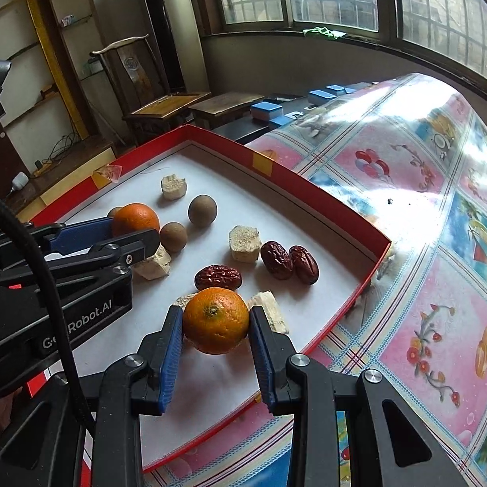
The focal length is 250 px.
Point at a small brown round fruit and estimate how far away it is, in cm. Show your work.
Position in the image: (173, 234)
Opposite edges: (173, 222), (173, 252)
Apparent size = 252 - 222 = 30 px
Physical size: about 2.2 cm
Depth = focal length * physical size / apparent size = 250 * 2.2 / 30 = 18.3 cm
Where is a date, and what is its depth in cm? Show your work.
Position in the image: (217, 275)
Opposite edges: (194, 277), (241, 277)
Apparent size = 241 - 194 = 47 px
Physical size: about 3.1 cm
Depth = focal length * physical size / apparent size = 250 * 3.1 / 47 = 16.5 cm
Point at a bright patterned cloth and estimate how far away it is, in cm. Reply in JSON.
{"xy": [403, 149], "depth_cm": 22.0}
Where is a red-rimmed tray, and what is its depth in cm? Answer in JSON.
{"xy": [254, 191], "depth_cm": 22.6}
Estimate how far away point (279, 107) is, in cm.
30.5
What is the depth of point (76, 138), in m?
1.604
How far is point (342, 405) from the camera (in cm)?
6.5
